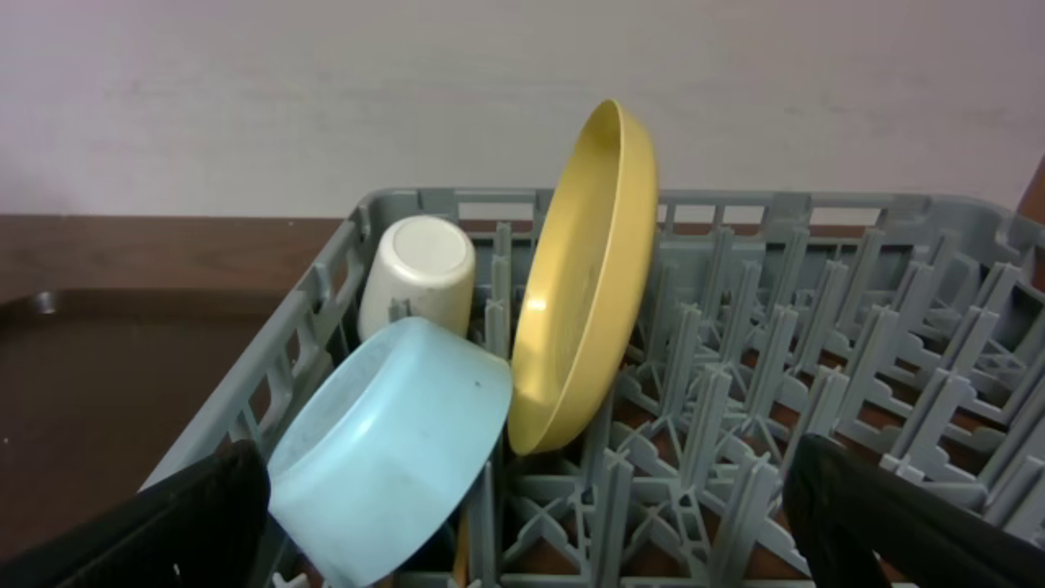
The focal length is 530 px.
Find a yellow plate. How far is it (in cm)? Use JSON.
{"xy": [600, 296], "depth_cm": 19.0}
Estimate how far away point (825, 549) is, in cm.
8.4
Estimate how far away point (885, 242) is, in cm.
43.2
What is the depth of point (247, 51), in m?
0.540
